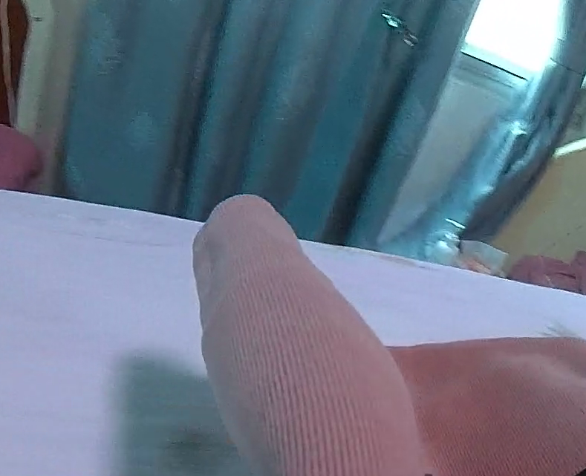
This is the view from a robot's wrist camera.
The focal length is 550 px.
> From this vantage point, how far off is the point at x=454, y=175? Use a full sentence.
The depth of the point at x=454, y=175 is 1.48 meters.
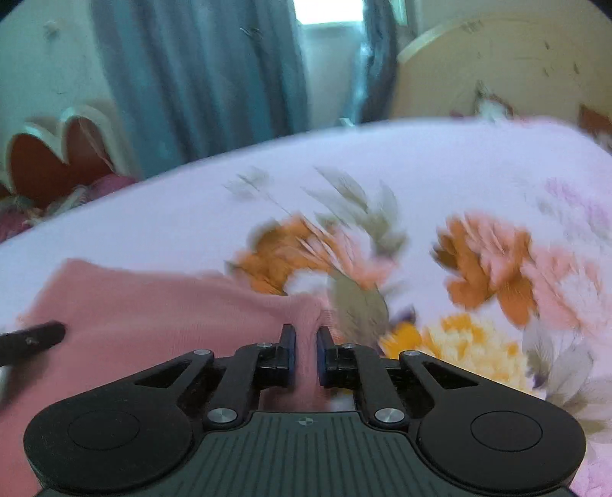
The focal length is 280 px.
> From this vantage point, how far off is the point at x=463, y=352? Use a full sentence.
The depth of the point at x=463, y=352 is 0.14 meters.
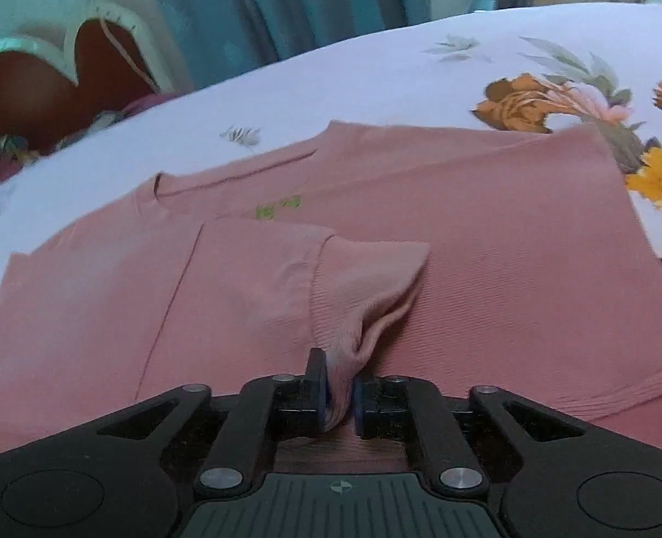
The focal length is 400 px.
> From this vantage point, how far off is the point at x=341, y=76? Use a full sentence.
The depth of the point at x=341, y=76 is 0.38 meters.
